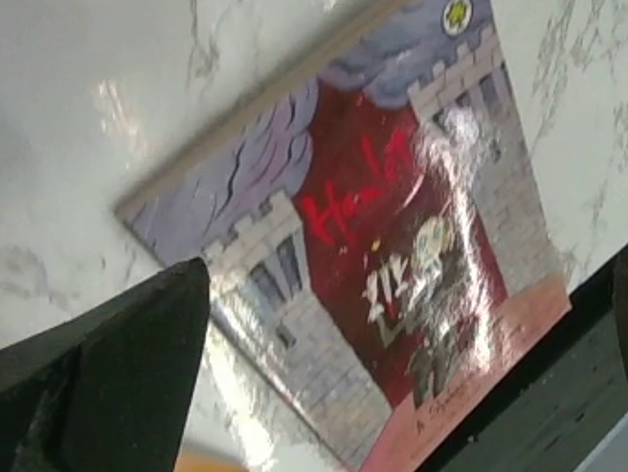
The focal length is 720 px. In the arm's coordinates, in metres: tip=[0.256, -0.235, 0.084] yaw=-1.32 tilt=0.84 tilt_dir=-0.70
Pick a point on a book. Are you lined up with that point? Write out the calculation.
Book: pixel (363, 212)
Spot straight below the gripper: (238, 173)
Gap right in the picture ≈ 0.043 m
Gap up in the picture ≈ -0.027 m
Picture right, in the arm's axes = (cos(yaw), sin(yaw)) = (cos(-1.32), sin(-1.32)) = (0.248, -0.969)
Picture up, in the arm's axes = (-sin(yaw), cos(yaw)) = (0.969, 0.248)
Move = gap right × picture right + gap up × picture up = 0.043 × (0.248, -0.969) + (-0.027) × (0.969, 0.248) = (-0.015, -0.048) m
Goal = tip + move = (0.256, -0.235) + (-0.015, -0.048) = (0.241, -0.283) m
Length of the move = √((-0.015)² + (-0.048)²) = 0.050 m
Lined up (within 0.02 m)? 0.050 ≥ 0.02, so no
